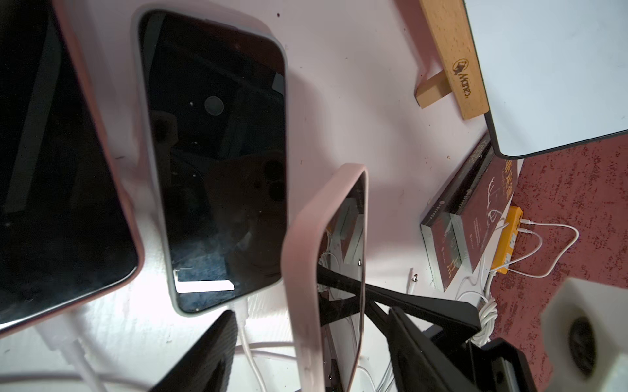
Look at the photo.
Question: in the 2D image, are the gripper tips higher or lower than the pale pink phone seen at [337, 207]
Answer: Lower.

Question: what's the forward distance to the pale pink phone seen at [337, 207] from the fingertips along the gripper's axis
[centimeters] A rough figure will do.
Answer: About 1 cm.

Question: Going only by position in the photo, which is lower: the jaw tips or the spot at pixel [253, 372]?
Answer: The spot at pixel [253, 372].

